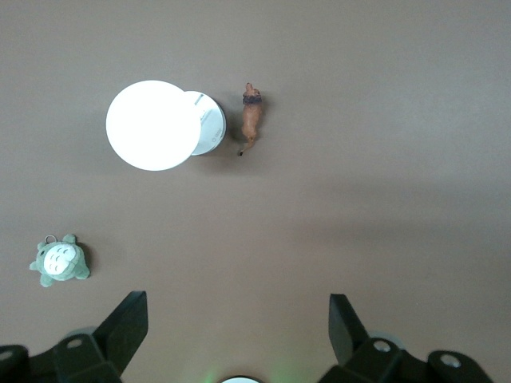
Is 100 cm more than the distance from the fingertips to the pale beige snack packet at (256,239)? not in the image
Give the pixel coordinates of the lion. (251,116)
